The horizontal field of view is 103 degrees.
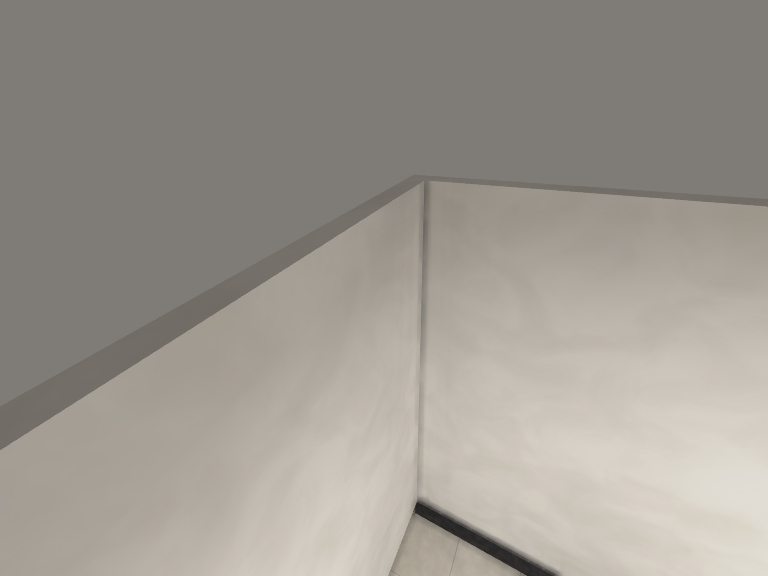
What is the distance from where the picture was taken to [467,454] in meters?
1.981

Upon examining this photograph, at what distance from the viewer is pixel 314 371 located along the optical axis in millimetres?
823

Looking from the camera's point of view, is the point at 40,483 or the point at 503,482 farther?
the point at 503,482

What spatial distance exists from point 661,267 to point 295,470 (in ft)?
4.198

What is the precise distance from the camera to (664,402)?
3.967 ft

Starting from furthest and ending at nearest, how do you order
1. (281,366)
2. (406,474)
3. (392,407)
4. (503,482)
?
(406,474), (503,482), (392,407), (281,366)

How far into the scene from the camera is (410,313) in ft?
4.667

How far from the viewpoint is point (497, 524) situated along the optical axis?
2228mm

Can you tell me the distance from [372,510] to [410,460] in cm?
58.2

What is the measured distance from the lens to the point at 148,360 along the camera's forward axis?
1.444 feet

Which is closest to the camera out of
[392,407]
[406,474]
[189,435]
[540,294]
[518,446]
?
[189,435]

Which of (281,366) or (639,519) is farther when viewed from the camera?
(639,519)

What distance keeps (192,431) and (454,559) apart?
8.828 feet

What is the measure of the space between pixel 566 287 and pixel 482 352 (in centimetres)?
51.3

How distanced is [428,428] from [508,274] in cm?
128.0

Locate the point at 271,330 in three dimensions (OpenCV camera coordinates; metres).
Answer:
(-0.236, 0.089, 0.646)

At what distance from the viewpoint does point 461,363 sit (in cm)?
161.3

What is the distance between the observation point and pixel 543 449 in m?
1.642

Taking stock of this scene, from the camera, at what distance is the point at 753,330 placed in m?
0.963

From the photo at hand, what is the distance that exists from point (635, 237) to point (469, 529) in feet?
8.400

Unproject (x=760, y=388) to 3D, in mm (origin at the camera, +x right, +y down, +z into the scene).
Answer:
(1260, 336, 1032)

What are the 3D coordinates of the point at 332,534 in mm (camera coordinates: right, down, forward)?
(-196, 937, 1173)

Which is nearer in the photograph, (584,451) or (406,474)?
(584,451)
